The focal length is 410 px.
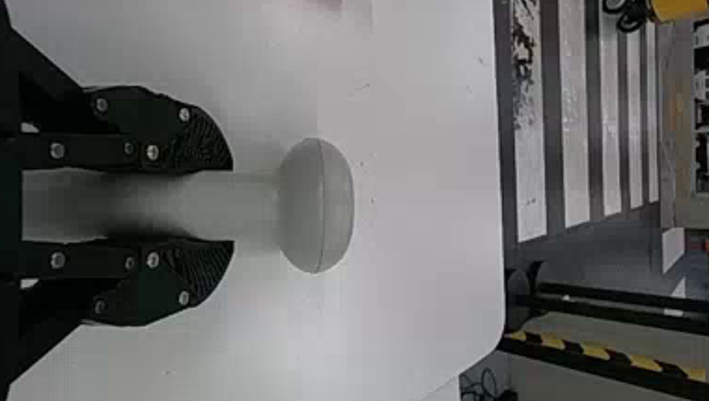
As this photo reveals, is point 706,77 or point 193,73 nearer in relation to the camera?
point 193,73

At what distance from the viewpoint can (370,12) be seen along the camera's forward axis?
0.314 metres

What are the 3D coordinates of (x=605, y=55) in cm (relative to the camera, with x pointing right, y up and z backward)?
(213.1, 123.8, -339.1)

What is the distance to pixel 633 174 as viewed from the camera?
13.201ft

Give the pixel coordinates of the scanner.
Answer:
[318,206]

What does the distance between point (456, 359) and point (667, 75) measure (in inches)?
258.73

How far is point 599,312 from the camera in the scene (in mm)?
1784

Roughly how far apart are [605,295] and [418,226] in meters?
2.237

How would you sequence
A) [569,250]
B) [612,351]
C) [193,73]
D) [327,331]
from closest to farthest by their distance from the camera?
[193,73], [327,331], [612,351], [569,250]

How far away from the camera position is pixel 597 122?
10.541 ft

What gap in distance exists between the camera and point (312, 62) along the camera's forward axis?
0.901 ft

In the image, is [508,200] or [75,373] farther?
[508,200]

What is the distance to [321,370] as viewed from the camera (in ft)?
0.916

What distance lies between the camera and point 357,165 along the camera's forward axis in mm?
303

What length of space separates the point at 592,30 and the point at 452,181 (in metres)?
3.542

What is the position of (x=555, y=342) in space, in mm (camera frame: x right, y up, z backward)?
(983, -696, -1955)

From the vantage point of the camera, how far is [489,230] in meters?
0.443

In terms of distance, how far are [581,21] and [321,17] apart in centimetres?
340.0
